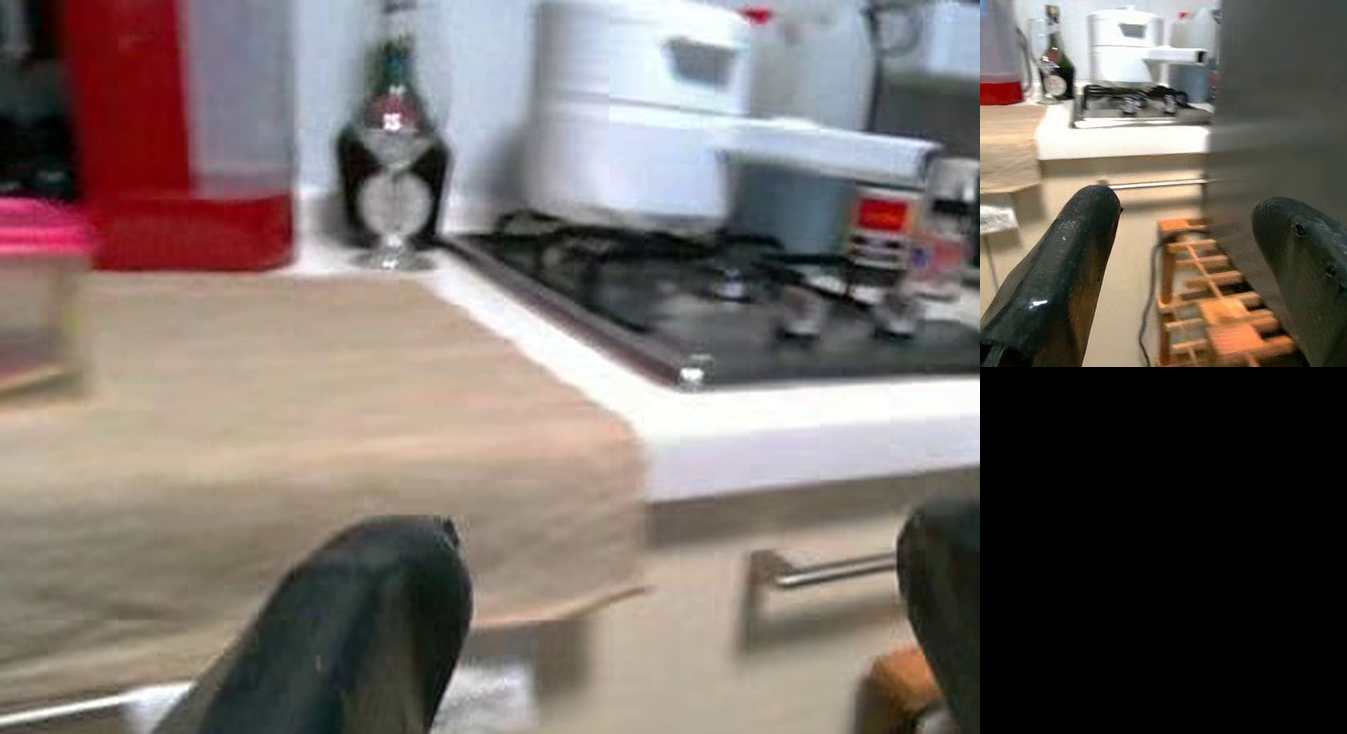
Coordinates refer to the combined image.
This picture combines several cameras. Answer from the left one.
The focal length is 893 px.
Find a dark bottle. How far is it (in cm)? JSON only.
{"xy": [358, 165], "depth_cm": 74.3}
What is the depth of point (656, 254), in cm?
74.5
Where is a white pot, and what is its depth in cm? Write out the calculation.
Pixel: (621, 128)
Edges: (724, 218), (742, 20)
Apparent size = sqrt((742 - 724)**2 + (218 - 20)**2) = 199 px
Physical size ~ 15.6 cm
Depth = focal length * physical size / apparent size = 893 * 15.6 / 199 = 70.0 cm
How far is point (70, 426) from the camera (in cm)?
34.4
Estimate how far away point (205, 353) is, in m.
0.45
